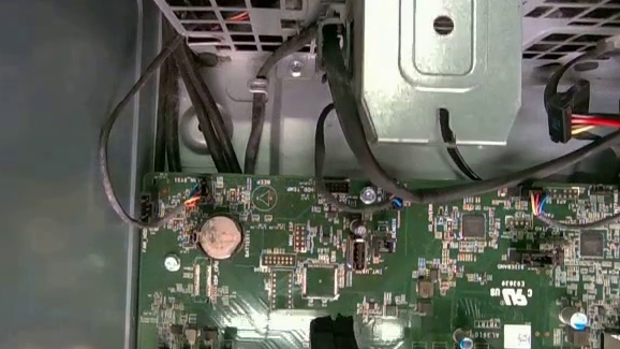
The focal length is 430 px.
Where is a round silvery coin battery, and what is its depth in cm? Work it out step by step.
Position in the image: (220, 236)
Opposite edges: (204, 252), (235, 221)
Apparent span = √((235 − 204)² + (252 − 221)²) = 44 px
Actual span ≈ 2.1 cm
Depth = focal length × actual span / apparent span = 430 × 2.1 / 44 = 20.5 cm
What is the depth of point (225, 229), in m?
0.20
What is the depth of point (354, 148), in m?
0.14
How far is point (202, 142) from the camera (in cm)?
22.4
